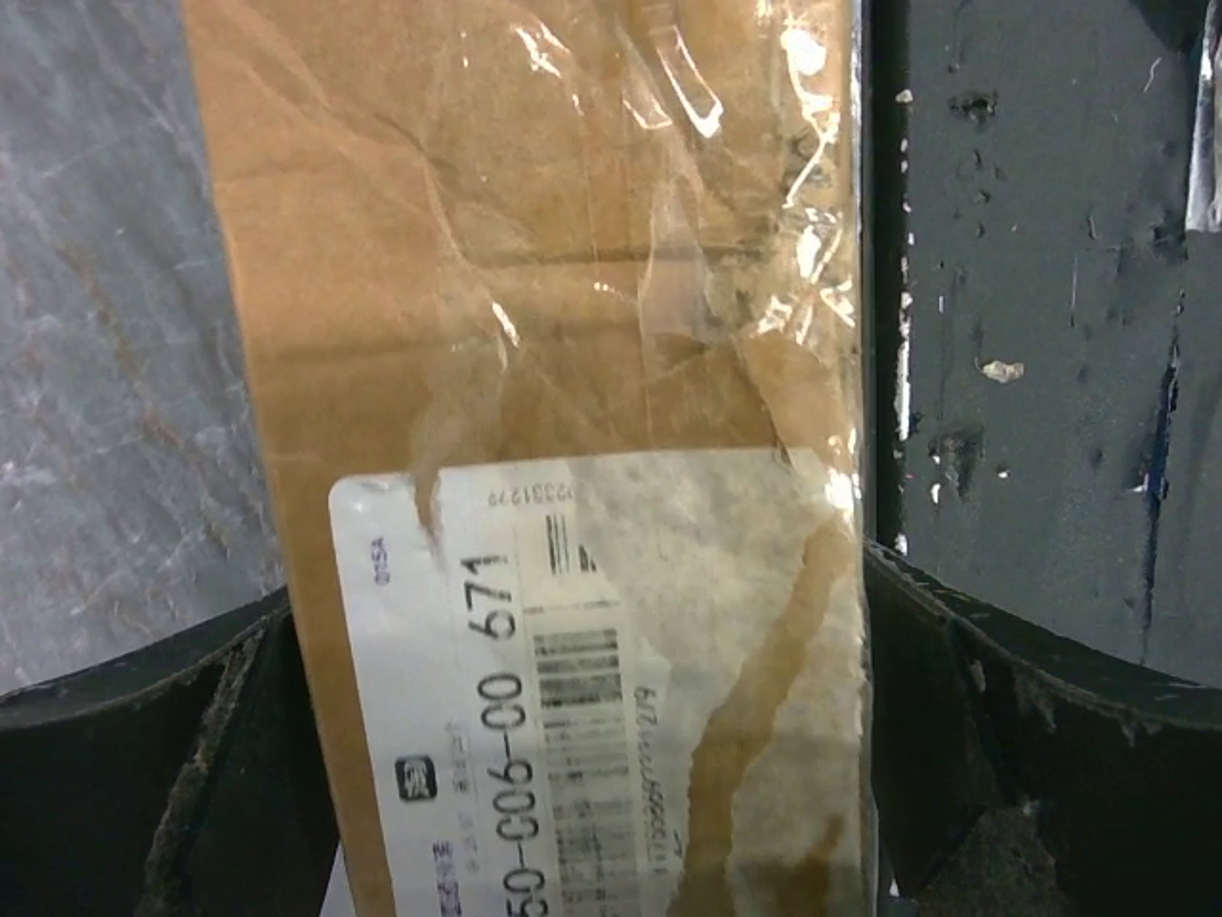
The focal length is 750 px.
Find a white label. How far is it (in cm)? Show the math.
Pixel: (531, 793)
Edge pixels: (366, 721), (669, 669)
Size in the image = sqrt((669 - 366)^2 + (721 - 669)^2) = 307 px
Physical size ≈ 3.6 cm
Distance = focal length * physical size / size in the image = 750 * 3.6 / 307 = 8.8 cm
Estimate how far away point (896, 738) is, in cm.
10.7
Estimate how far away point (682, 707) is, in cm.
9.0
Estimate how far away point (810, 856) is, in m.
0.09
